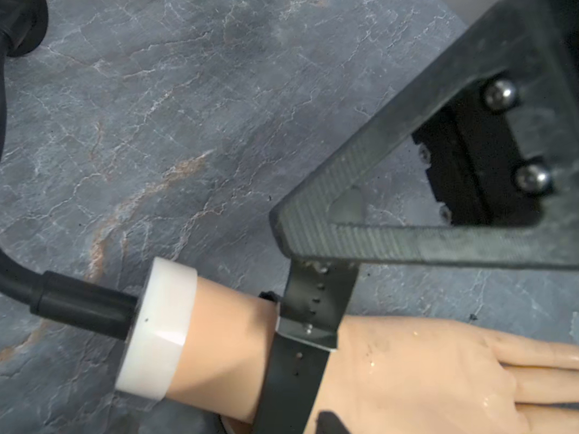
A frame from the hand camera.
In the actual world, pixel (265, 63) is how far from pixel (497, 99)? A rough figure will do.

0.24 metres

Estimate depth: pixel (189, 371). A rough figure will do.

0.11 metres

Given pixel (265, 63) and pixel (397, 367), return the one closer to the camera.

pixel (397, 367)

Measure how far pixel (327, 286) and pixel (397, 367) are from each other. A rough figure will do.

0.06 metres

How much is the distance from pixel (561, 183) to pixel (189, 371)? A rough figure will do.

0.11 metres

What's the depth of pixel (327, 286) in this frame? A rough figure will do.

0.12 metres

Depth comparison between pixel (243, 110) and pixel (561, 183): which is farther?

pixel (243, 110)

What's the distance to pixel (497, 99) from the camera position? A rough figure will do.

0.09 metres

